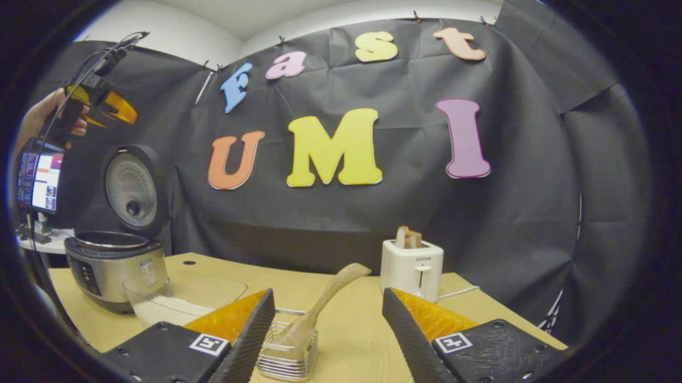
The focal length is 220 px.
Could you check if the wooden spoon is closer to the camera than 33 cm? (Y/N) Y
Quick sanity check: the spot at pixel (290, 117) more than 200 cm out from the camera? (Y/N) N
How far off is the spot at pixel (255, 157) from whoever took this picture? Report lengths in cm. 87.1 cm
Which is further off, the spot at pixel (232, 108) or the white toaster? the spot at pixel (232, 108)
